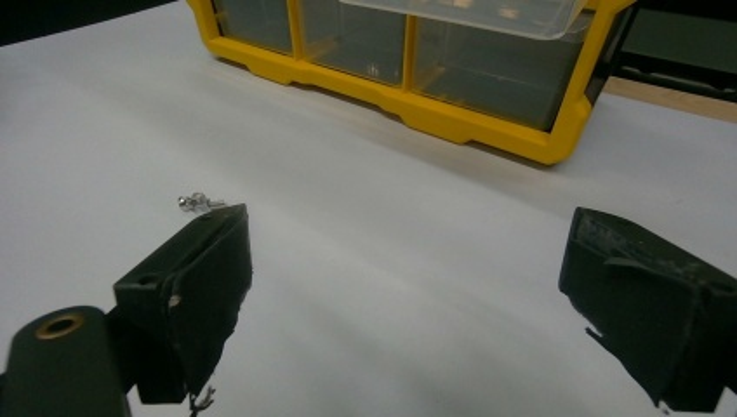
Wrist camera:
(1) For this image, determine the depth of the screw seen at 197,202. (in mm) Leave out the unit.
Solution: 254
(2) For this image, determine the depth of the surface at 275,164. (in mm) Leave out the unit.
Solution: 290
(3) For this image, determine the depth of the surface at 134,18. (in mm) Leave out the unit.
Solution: 545
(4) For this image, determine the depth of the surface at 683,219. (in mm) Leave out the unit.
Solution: 243
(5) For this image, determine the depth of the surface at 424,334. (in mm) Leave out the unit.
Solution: 186
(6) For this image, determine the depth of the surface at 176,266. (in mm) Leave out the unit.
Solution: 66
